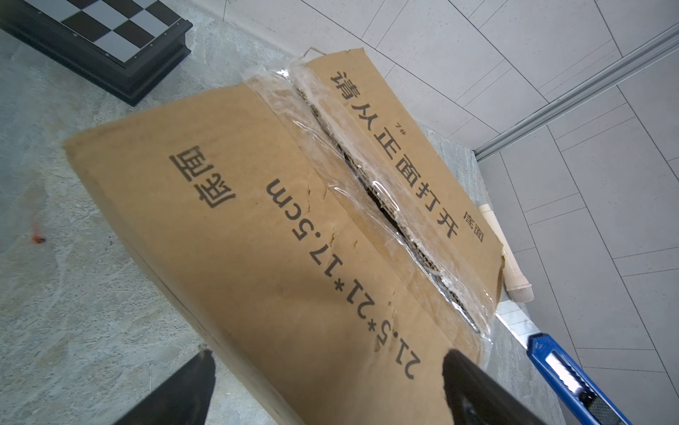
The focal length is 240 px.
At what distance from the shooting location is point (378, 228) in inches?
5.68

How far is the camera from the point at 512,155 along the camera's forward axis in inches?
28.63

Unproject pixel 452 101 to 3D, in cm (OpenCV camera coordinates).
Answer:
(32.3, -30.3, 61.4)

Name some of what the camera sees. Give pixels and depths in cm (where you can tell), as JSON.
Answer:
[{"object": "clear tape", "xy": [367, 177]}, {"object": "box", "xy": [257, 239], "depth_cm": 10.5}]

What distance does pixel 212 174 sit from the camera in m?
0.102

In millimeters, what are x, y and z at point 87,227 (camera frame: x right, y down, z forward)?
(-221, 1, 216)

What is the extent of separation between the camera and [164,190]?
9.1 centimetres

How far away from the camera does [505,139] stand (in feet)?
2.400

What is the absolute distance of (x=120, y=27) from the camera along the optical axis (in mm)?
256

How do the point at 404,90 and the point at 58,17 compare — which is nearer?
the point at 58,17

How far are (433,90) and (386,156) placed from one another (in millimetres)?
540

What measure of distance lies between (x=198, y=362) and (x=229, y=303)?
2.0 cm

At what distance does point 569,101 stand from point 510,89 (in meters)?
0.170

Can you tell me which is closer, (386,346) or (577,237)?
(386,346)

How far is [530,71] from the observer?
1.799ft

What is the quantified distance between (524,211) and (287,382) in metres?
0.842

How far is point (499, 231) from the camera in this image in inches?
23.62

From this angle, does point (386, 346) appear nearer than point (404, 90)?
Yes
